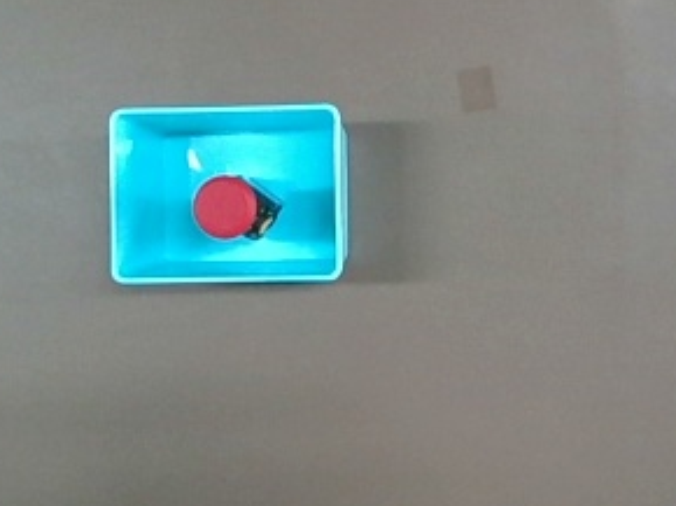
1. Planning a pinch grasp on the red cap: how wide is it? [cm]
3.8
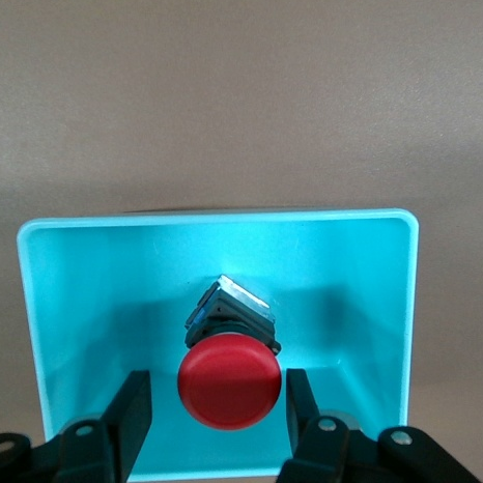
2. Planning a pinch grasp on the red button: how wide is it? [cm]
3.8
